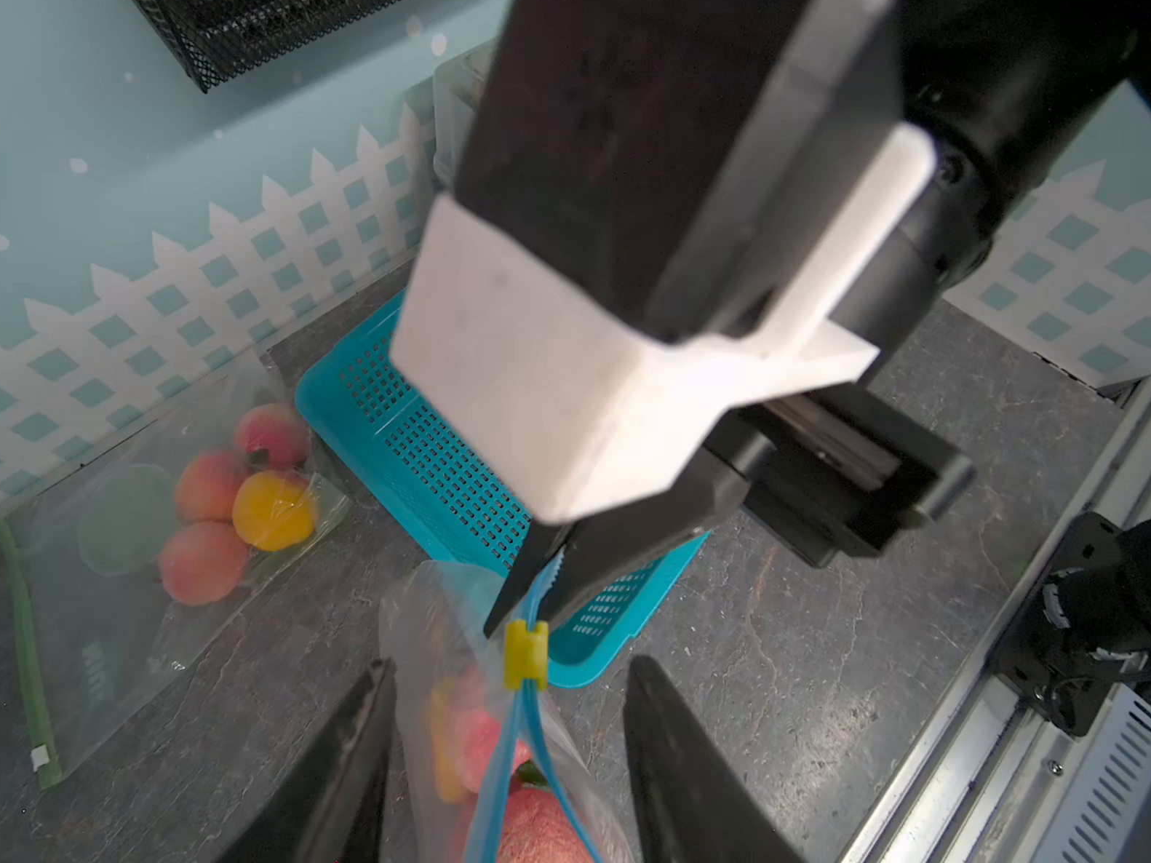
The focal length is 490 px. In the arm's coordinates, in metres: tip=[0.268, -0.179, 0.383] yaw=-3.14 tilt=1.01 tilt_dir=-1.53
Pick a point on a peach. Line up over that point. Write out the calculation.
Peach: pixel (203, 561)
Going straight down, the gripper lands at: (533, 715)
Offset right in the picture: about -0.291 m
Offset up in the picture: about 0.111 m
Picture right, in the arm's axes = (cos(yaw), sin(yaw)) = (cos(-3.14), sin(-3.14)) = (-1.000, -0.002)
Picture up, in the arm's axes = (-sin(yaw), cos(yaw)) = (0.002, -1.000)
Move = offset right * picture right + offset up * picture up = -0.291 * (-1.000, -0.002) + 0.111 * (0.002, -1.000) = (0.291, -0.110) m
New position = tip + move = (0.268, -0.179) + (0.291, -0.110) = (0.559, -0.289) m
Distance to move = sqrt(0.291^2 + (-0.110)^2) = 0.311 m
Lined up before moving (within 0.02 m)? 0.311 >= 0.02, so no
